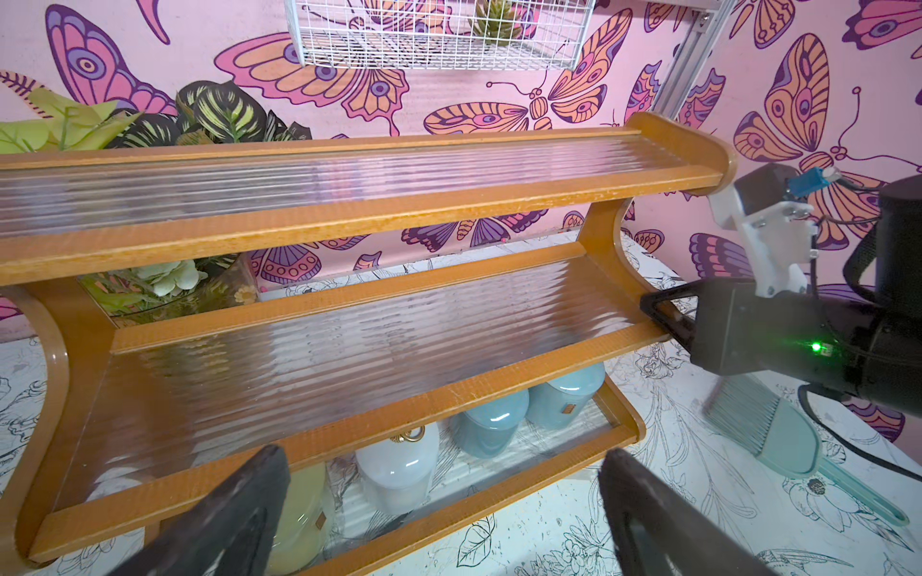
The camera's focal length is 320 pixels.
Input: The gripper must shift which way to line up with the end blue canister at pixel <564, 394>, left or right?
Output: Right, I think.
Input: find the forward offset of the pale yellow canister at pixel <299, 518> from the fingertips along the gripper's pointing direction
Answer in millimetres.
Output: Around 73 mm forward.
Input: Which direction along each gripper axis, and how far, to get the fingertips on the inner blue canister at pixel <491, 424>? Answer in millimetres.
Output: In the end effector's own frame, reaching the inner blue canister at pixel <491, 424> takes a move of 44 mm right, 166 mm down and 156 mm forward.
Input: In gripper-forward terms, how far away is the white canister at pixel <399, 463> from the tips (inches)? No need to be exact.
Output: The white canister at pixel <399, 463> is 4 in ahead.
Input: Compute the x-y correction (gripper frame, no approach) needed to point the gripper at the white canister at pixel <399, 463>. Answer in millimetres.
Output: In the end effector's frame, pointing the fingers straight at the white canister at pixel <399, 463> calls for a shift of 39 mm left and 159 mm down.
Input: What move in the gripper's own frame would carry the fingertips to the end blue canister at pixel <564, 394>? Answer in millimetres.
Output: The TCP reaches the end blue canister at pixel <564, 394> after a tool-frame translation of 123 mm right, 160 mm down and 186 mm forward.
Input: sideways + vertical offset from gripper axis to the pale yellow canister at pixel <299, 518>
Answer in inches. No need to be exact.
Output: In gripper coordinates, pointing the fingers straight at the pale yellow canister at pixel <299, 518> calls for a shift of 4 in left and 6 in down.
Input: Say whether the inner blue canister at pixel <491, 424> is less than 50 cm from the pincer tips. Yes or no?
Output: yes
